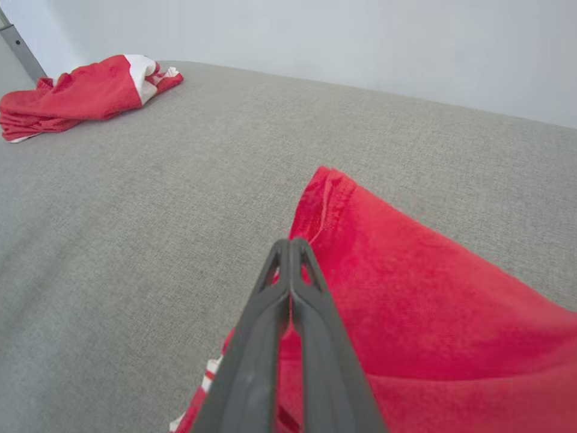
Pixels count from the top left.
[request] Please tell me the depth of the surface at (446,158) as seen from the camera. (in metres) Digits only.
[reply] 0.27
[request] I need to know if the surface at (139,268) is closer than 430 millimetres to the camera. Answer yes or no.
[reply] yes
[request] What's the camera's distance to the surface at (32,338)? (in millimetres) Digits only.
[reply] 216
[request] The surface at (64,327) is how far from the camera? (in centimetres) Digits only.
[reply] 21
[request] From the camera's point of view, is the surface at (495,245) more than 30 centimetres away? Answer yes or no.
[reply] no
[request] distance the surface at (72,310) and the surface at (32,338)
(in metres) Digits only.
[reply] 0.03
